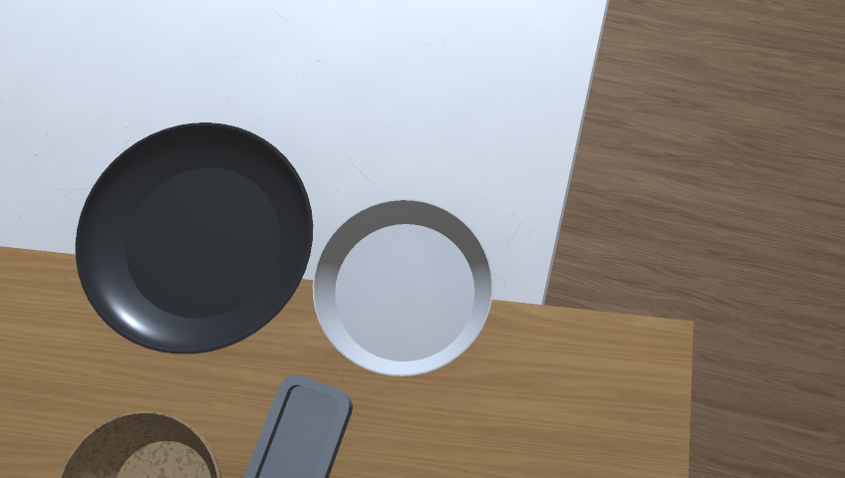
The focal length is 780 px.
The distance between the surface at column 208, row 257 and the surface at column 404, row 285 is 145 millimetres.
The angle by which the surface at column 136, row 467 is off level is 0°.
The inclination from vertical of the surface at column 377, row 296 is 90°.
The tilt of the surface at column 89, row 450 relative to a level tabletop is 74°.
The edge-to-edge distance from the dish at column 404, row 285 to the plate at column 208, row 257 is 8 millimetres.
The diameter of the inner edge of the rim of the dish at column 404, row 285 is 122 millimetres.
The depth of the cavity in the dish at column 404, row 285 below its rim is 22 millimetres.
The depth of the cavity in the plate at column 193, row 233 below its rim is 20 millimetres.
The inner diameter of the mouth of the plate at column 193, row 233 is 166 millimetres.
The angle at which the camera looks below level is 75°.
